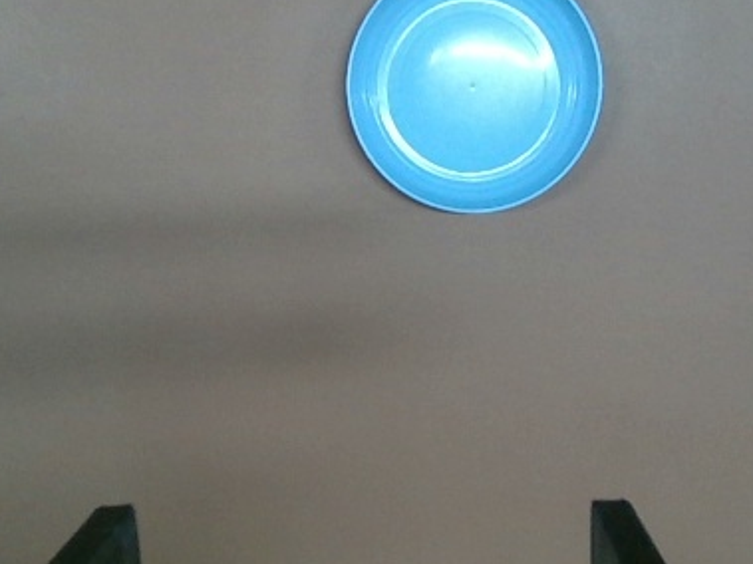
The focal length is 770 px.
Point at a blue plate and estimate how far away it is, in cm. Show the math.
Pixel: (477, 66)
Opposite edges: (346, 83), (601, 83)
Size in the image = 601 - 346 = 255 px
Real size ≈ 19.7 cm
Depth = focal length · real size / size in the image = 770 · 19.7 / 255 = 59.5 cm
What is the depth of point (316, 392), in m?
0.660
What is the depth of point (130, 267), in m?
0.642
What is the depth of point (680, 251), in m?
0.639
